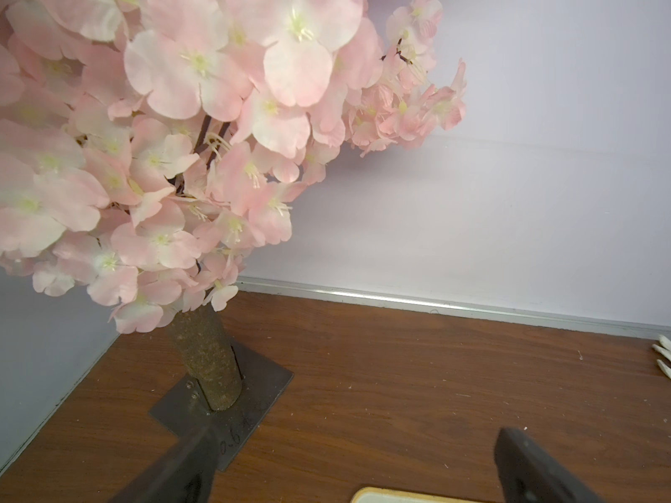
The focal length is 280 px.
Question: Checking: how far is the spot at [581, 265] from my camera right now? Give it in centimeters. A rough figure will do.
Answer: 45 centimeters from the camera.

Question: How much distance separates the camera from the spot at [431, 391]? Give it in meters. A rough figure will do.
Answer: It's roughly 0.41 meters from the lens.

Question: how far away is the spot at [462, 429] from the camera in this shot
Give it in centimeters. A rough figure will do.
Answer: Estimated at 36 centimeters.

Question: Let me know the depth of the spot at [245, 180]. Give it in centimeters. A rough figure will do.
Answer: It's roughly 13 centimeters from the lens.

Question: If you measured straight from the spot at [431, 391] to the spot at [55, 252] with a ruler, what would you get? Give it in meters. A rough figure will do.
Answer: I get 0.43 meters.

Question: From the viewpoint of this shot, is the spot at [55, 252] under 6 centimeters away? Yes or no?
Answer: no

